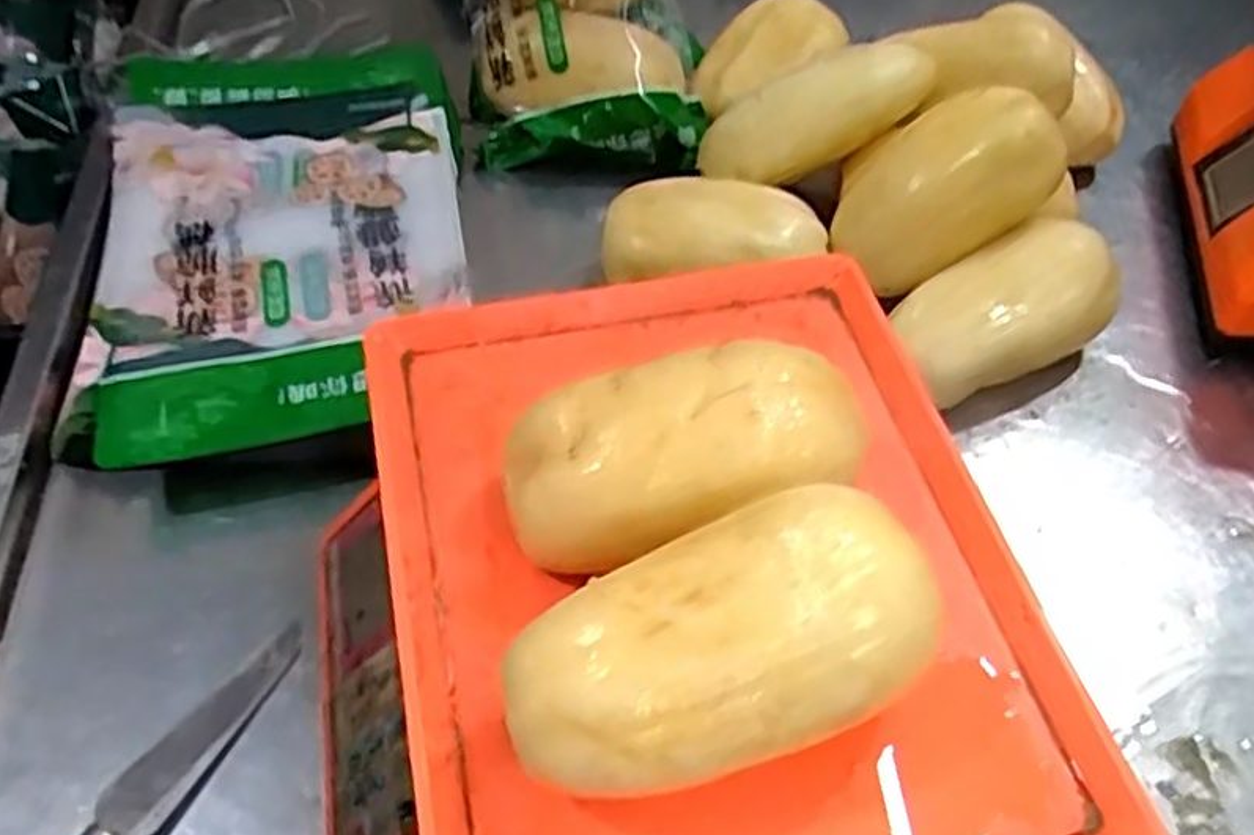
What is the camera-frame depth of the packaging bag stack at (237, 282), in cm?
64.0
